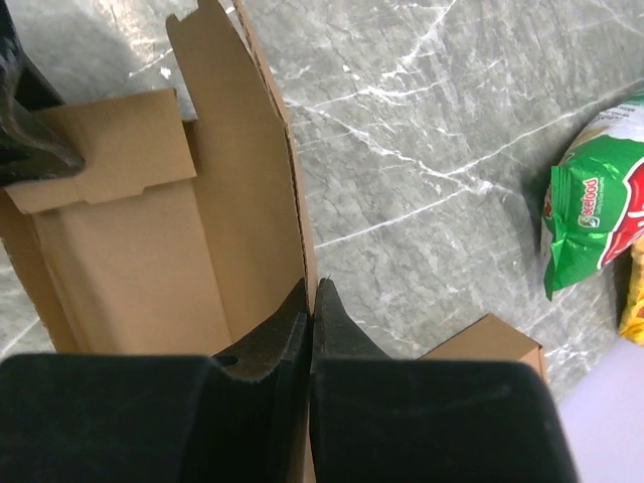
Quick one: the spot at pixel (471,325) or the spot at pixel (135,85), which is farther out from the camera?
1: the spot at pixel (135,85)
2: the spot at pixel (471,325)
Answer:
2: the spot at pixel (471,325)
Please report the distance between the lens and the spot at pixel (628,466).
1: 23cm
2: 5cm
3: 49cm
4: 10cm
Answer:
3: 49cm
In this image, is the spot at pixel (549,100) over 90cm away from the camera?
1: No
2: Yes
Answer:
1: No
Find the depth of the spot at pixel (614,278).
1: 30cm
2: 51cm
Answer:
2: 51cm
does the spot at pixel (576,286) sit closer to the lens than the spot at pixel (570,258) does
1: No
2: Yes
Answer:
1: No
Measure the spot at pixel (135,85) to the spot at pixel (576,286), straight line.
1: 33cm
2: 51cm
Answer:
2: 51cm
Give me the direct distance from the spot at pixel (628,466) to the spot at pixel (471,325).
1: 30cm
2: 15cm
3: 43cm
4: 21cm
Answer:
1: 30cm
